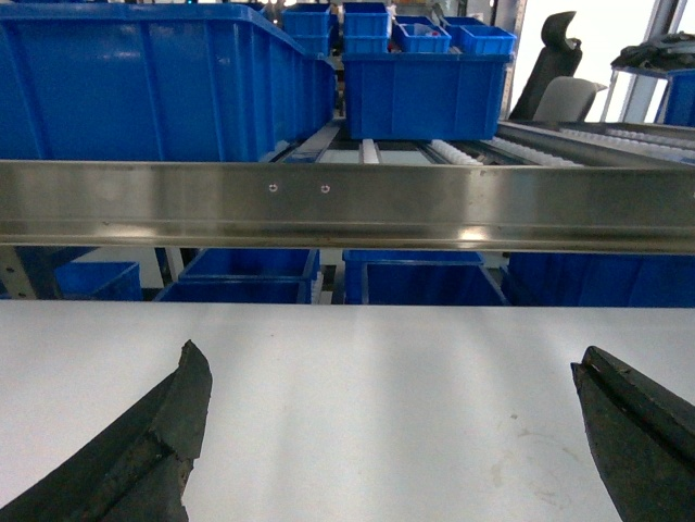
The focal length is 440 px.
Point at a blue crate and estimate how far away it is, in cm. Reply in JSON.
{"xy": [445, 97], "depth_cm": 91.4}
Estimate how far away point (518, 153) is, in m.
0.835
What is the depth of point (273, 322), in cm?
53.6
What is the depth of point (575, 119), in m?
1.418
